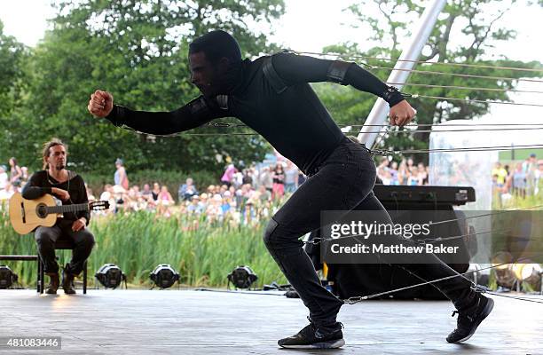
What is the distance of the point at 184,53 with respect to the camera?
35500 millimetres

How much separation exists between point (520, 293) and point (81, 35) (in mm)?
29460

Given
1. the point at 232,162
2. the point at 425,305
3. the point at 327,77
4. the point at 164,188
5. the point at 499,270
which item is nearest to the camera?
the point at 327,77

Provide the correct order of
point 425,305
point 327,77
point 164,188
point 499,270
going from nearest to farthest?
1. point 327,77
2. point 425,305
3. point 499,270
4. point 164,188

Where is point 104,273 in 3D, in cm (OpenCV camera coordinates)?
(-166, 96, 1087)

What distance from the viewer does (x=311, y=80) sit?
15.1 feet

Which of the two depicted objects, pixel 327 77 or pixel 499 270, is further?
pixel 499 270

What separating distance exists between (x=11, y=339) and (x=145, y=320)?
1.60 meters

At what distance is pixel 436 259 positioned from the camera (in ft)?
17.1

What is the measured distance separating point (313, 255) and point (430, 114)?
2692cm

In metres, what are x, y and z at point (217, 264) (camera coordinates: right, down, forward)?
(-0.61, 0.99, 12.44)

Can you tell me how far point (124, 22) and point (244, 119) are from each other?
33161mm

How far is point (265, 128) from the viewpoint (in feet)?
15.7

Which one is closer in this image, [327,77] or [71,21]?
[327,77]

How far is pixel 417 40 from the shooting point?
9.81 meters

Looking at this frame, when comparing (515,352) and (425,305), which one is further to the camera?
(425,305)

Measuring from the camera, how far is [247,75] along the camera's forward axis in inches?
190

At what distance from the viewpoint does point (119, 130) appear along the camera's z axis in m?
36.4

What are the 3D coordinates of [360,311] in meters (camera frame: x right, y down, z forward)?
(0.63, 0.94, 7.69)

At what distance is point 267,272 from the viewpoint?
485 inches

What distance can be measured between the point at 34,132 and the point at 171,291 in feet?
96.4

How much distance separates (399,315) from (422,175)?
446 inches

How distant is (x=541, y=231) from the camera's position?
11.0 meters
